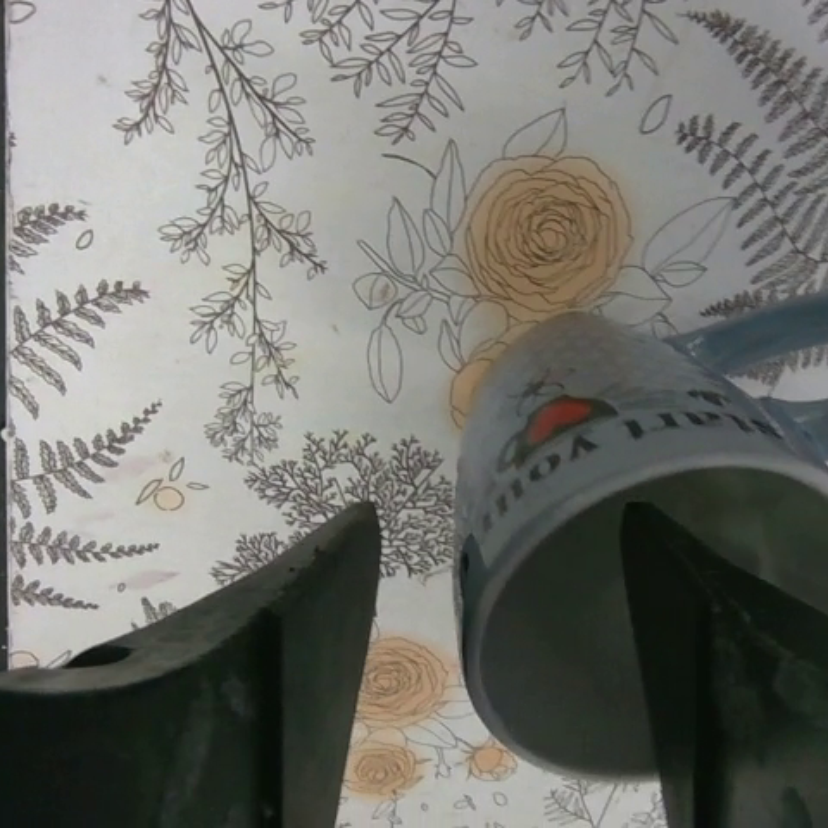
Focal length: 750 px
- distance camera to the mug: 112 mm
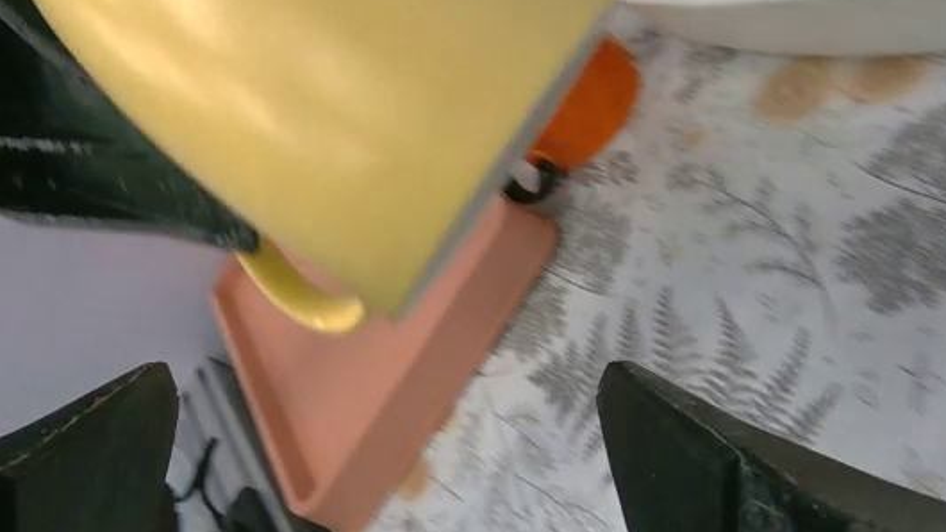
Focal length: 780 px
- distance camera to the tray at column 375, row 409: 442 mm
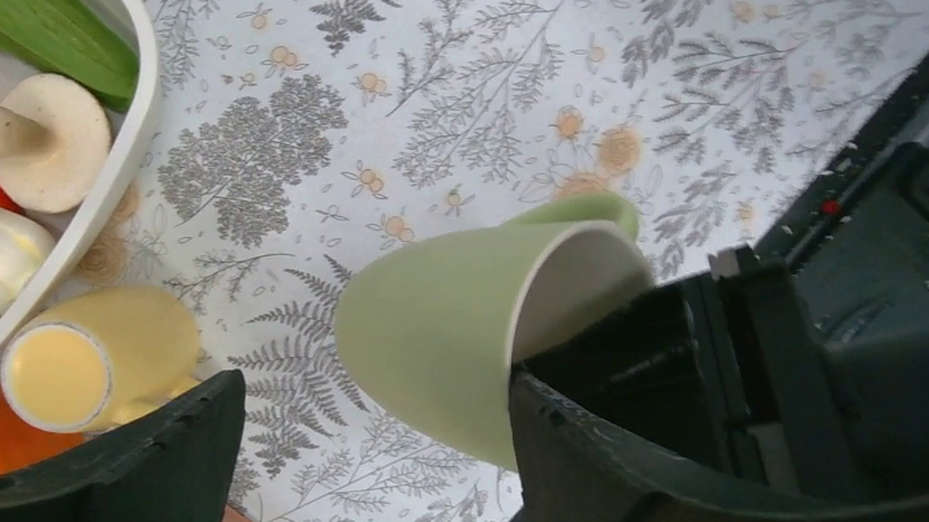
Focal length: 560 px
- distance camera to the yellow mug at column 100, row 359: 274 mm
